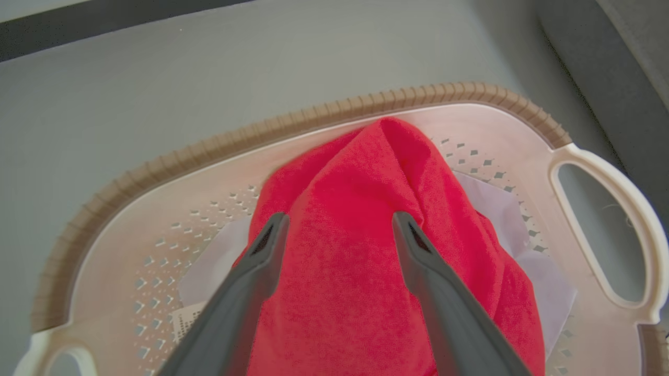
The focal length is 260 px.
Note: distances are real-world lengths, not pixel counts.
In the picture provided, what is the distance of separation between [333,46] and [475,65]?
204mm

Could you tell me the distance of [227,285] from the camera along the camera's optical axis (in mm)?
71

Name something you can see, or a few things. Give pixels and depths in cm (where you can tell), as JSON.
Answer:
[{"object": "basket", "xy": [208, 151], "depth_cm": 12.5}, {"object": "red garment", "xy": [345, 303]}]

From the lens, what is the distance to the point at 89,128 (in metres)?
0.265

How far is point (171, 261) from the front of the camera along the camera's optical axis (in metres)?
0.171

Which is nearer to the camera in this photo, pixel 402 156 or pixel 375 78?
pixel 402 156

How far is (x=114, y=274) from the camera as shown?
12.6 cm

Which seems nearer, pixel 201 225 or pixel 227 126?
pixel 201 225

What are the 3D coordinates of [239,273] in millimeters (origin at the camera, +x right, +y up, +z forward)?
(-28, -22, 76)

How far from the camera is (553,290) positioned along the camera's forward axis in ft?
0.593

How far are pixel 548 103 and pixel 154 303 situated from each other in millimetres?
512

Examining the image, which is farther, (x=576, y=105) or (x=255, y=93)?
(x=576, y=105)

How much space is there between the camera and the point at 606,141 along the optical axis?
357 millimetres

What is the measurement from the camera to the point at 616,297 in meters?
0.148

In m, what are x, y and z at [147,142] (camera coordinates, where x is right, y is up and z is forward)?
(-0.202, 0.061, 0.270)

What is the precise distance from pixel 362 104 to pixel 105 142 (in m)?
0.288

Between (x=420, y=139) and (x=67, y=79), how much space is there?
1.280 feet

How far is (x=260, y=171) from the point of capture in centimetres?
15.7
